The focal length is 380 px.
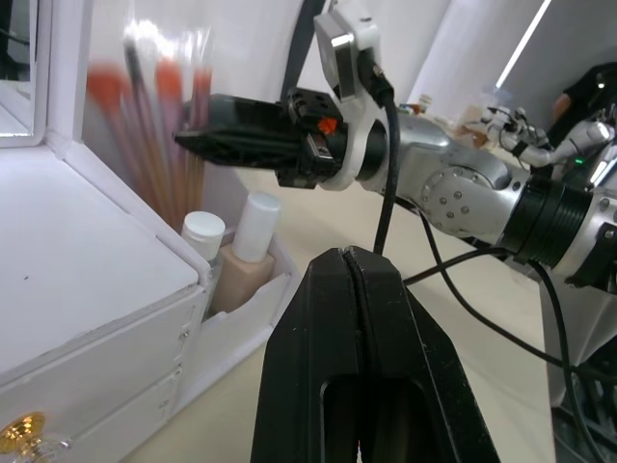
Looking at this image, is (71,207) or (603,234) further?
(603,234)

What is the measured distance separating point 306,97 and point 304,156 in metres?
0.040

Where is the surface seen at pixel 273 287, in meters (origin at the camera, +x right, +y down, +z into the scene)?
(-0.022, 0.043, 0.272)

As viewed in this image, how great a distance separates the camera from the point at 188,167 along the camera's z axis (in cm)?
25.8

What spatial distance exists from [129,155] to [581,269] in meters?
0.304

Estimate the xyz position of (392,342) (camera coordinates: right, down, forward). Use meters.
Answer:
(0.015, 0.019, 0.062)

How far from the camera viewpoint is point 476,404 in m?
0.058

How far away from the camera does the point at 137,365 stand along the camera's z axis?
0.522ft

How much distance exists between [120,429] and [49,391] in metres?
0.065

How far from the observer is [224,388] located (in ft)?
0.866

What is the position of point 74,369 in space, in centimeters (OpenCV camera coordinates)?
(-7.8, 4.9, 13.0)

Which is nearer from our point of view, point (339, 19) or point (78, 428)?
point (78, 428)

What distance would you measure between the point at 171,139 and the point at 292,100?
0.270 ft

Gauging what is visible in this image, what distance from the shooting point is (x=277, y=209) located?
0.249m

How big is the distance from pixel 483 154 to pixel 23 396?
278 mm

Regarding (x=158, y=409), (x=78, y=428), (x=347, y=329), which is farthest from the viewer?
(x=158, y=409)

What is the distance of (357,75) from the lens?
0.700 ft

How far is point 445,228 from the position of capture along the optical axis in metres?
0.277

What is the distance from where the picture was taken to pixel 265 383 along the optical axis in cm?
6.2

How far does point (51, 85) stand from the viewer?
193 mm

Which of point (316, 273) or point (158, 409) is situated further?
point (158, 409)

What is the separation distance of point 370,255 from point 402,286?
1.4 centimetres

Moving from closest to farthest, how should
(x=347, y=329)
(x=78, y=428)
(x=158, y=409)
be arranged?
(x=347, y=329) → (x=78, y=428) → (x=158, y=409)
